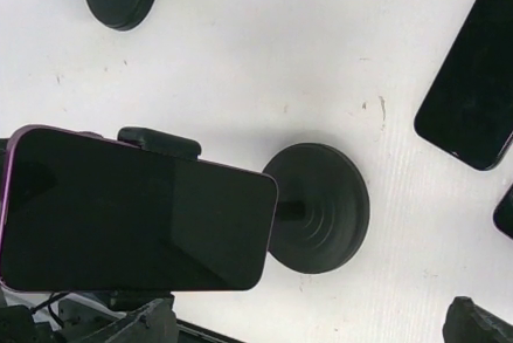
Taking the round-based black stand located at 321,212 as the reference point, is the phone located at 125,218 to the right or to the left in the picture?
left

For the round-based black stand located at 321,212 to reach the phone, which depth direction relative to the camera is needed: farther or closer?
closer

